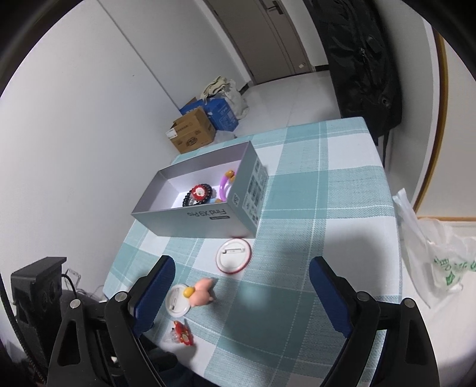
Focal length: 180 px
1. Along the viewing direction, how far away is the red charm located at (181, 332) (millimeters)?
141 millimeters
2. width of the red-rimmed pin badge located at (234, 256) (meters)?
0.04 meters
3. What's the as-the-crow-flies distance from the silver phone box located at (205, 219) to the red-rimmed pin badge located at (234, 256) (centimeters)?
5 centimeters
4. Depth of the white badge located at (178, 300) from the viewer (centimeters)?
18 centimeters
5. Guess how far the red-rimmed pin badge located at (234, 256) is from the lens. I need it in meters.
0.19 meters
